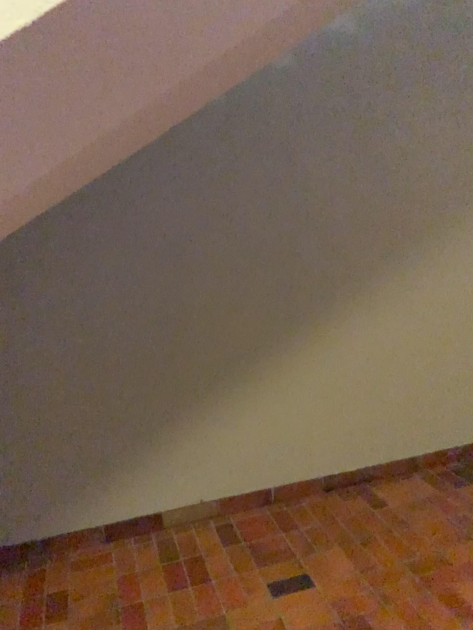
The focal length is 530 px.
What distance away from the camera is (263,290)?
8.95 ft

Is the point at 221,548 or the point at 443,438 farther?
the point at 443,438

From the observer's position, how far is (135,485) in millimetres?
2711

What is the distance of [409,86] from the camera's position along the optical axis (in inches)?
109

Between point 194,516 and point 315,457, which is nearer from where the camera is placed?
point 194,516

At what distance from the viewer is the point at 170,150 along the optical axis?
2.48 m

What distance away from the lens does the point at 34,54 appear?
0.81 metres

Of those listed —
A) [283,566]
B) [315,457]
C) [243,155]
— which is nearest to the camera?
[283,566]

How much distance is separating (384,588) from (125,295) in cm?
172

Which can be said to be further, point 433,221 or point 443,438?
point 443,438

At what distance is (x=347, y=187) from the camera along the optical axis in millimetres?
2762

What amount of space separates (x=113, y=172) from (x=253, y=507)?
1868 mm

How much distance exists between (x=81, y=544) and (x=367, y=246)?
214cm

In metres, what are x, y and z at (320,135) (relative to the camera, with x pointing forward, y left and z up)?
(2.67, -0.43, 0.88)

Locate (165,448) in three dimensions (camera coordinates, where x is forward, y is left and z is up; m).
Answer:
(2.72, 0.36, -0.72)

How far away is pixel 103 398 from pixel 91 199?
3.15 ft

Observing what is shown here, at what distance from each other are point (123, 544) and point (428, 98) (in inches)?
110

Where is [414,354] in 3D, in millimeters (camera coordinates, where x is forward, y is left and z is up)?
(3031, -1025, -266)

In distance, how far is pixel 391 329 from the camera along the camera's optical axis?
9.74ft

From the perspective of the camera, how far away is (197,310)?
2643 millimetres

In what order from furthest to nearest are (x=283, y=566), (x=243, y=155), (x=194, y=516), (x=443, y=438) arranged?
(x=443, y=438) → (x=194, y=516) → (x=243, y=155) → (x=283, y=566)

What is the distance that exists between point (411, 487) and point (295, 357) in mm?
990

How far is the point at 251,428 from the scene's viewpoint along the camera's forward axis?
2838mm
